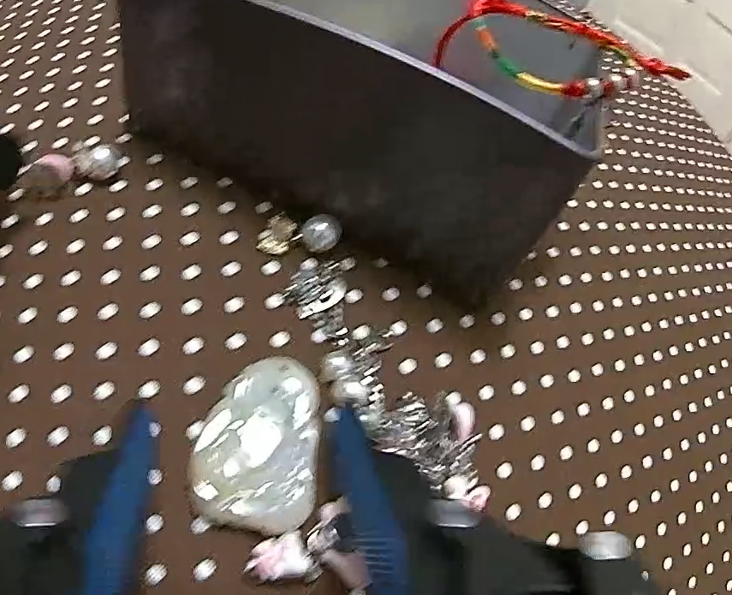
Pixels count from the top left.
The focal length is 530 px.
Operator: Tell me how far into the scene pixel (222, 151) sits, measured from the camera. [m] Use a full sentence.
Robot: The distance from the camera to pixel (222, 151) is 0.161 meters.
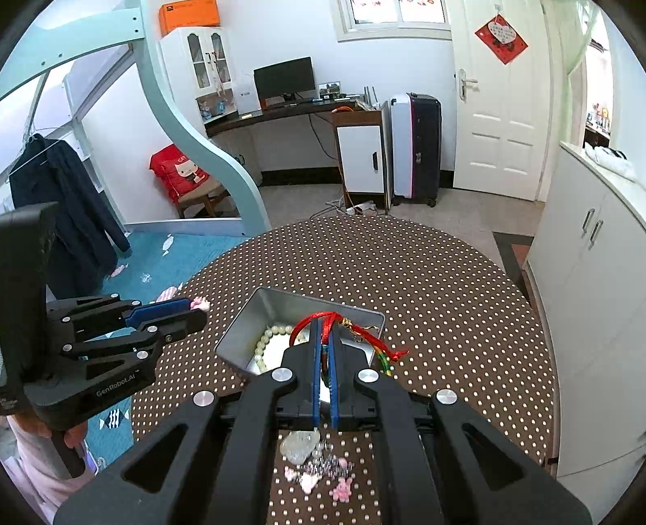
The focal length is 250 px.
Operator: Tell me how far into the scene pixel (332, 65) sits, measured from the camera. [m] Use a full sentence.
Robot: The distance from the camera to pixel (332, 65) is 1.554 meters.
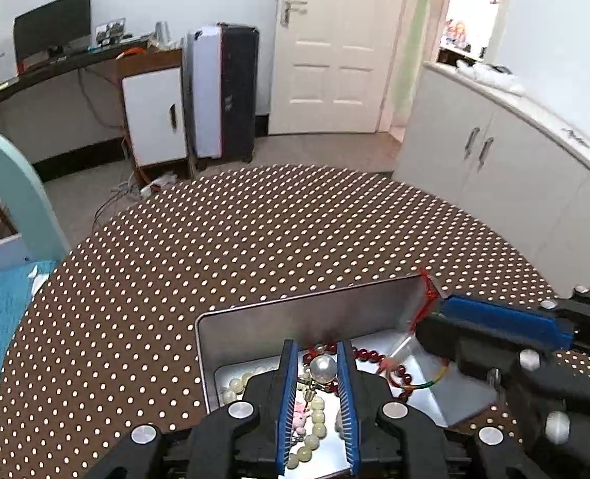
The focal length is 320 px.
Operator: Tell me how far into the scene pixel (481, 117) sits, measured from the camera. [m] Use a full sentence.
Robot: The distance from the camera to pixel (481, 117) is 0.869 meters.
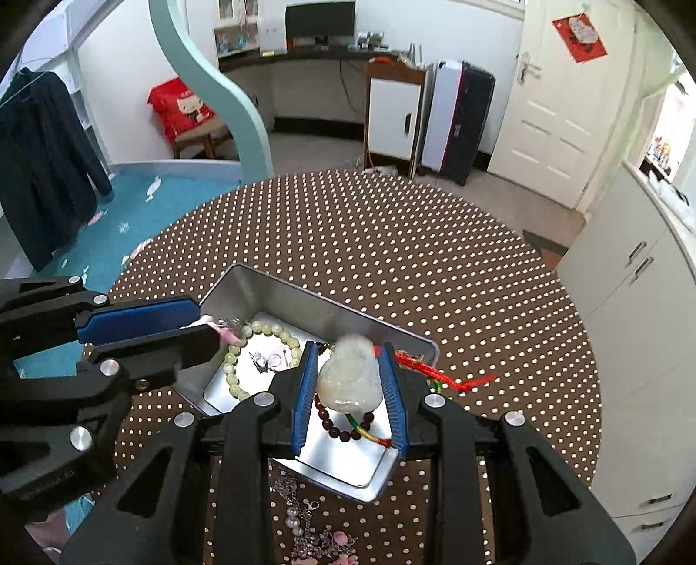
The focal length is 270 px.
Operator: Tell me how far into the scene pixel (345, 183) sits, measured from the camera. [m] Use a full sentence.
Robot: The distance from the camera to pixel (345, 183) is 0.347 meters.
